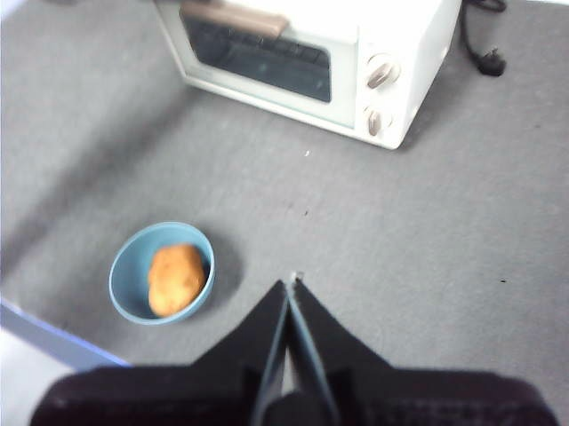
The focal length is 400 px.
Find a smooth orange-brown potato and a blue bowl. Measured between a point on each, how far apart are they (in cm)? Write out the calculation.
Smooth orange-brown potato: pixel (176, 279), depth ≈ 45.2 cm
Blue bowl: pixel (131, 265), depth ≈ 48.6 cm
Offset in the image plane ≈ 6.5 cm
Depth offset = 48.6 - 45.2 = 3.4 cm
Straight-line distance = √(offset in the image plane² + depth offset²) = √(6.5² + 3.4²) = 7.3 cm
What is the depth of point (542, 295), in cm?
45.7
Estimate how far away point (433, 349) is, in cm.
44.1
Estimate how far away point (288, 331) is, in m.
0.113
